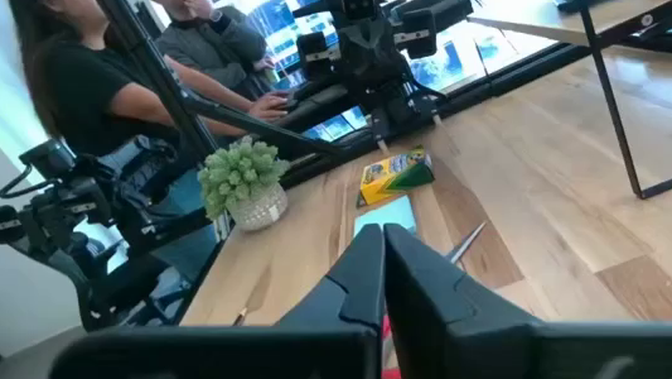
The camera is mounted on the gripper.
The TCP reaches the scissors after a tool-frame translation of 0.101 m to the right, 0.150 m down and 0.253 m forward.
